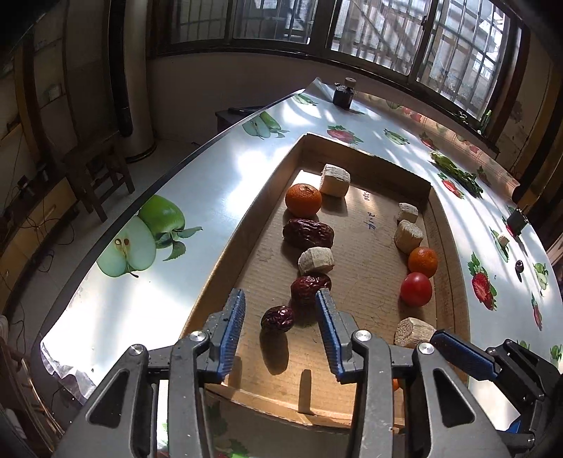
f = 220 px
Q: Let me check the distance from the shiny fruit-print cloth near (158, 226) to the shallow cardboard tray near (225, 254). Use centimeters. Return JSON.
A: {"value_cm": 8.2}
Q: How far is it from the small dark red date near (277, 319) over to the dark jar near (345, 93)? Use centimeters. Return JSON.
A: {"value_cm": 62.8}
Q: Could you check which is nearer to the camera, the dark jar near (345, 93) or the shallow cardboard tray near (225, 254)? Return JSON.
A: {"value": "shallow cardboard tray"}
Q: I'm about to grab the small dark red date near (277, 319). How wide is it? Use centimeters. Return JSON.
A: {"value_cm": 2.0}
